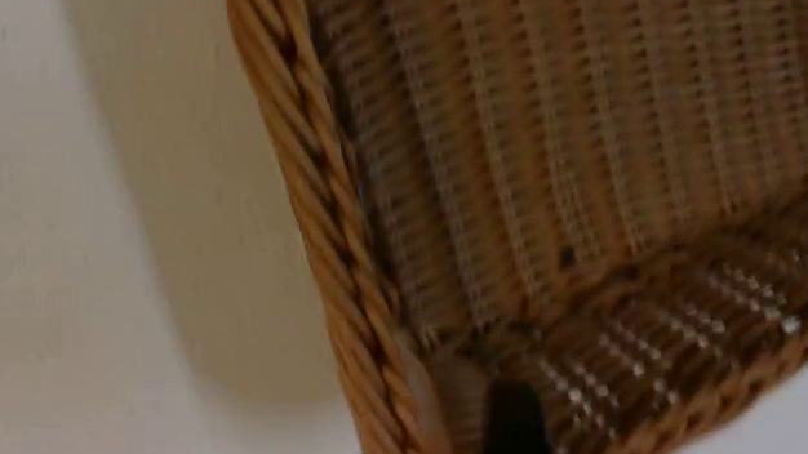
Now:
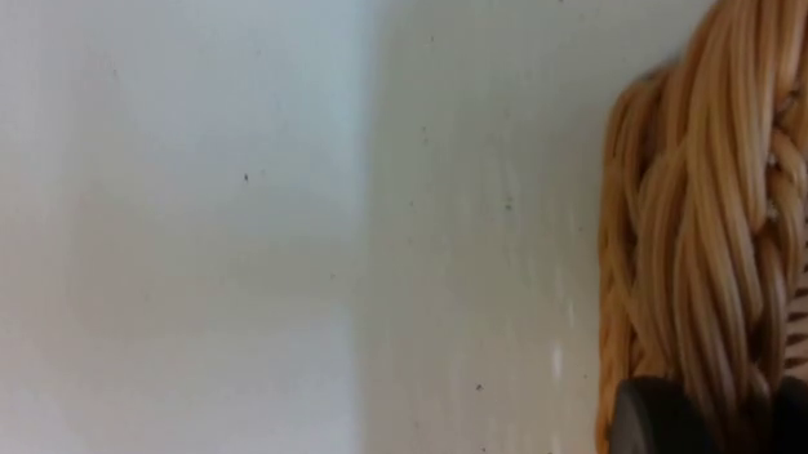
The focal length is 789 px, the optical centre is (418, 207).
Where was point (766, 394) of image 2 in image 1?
moved
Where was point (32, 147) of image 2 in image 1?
out of view
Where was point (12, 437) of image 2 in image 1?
out of view
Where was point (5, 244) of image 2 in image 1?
out of view
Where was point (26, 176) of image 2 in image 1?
out of view
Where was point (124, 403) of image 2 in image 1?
out of view
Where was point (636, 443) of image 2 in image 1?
on the gripper
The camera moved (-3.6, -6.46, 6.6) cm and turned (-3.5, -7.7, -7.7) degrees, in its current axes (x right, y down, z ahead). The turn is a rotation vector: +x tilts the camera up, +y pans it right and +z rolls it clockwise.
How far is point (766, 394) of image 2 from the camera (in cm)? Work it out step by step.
Same point in image 1: it moved, so can't triangulate
Depth ~ 11.3 cm
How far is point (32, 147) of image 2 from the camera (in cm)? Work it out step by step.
Same point in image 1: out of view, so can't triangulate
Depth ~ 14.6 cm
